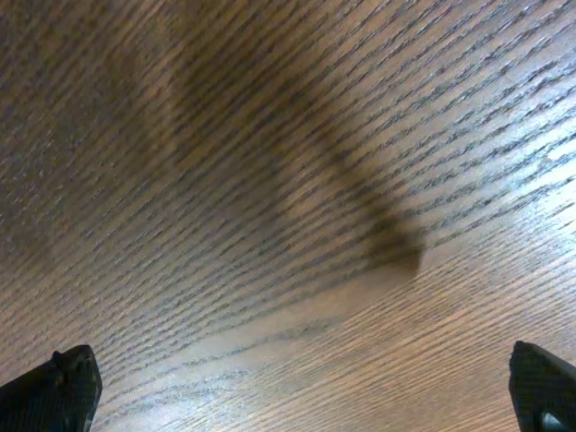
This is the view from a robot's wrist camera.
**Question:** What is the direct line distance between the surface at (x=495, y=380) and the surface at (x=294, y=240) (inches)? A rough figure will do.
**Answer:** about 3 in

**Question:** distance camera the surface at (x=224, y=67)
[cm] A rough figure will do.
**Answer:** about 9 cm

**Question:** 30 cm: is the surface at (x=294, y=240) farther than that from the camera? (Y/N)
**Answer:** N

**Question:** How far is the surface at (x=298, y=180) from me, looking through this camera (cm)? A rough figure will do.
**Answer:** about 10 cm

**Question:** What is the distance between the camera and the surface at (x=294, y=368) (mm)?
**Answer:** about 138 mm

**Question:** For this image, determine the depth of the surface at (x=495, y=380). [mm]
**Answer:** about 137 mm

